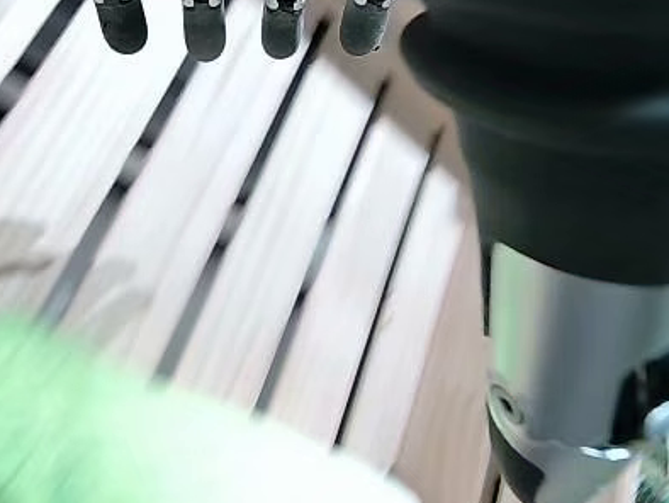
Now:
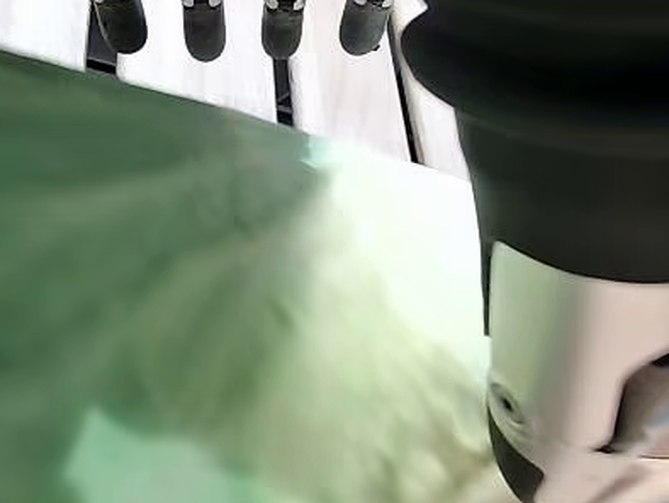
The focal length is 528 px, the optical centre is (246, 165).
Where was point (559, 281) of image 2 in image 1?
on the gripper
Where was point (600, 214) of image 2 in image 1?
on the gripper
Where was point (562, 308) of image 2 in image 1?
on the gripper
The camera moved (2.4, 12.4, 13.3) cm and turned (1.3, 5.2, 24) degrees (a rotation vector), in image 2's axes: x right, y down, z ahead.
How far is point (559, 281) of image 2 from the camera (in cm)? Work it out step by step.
Same point in image 1: it moves with the camera, so can't triangulate
Depth ≈ 8.0 cm
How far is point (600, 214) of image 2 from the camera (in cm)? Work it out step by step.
Same point in image 1: it moves with the camera, so can't triangulate
Depth ≈ 7.2 cm
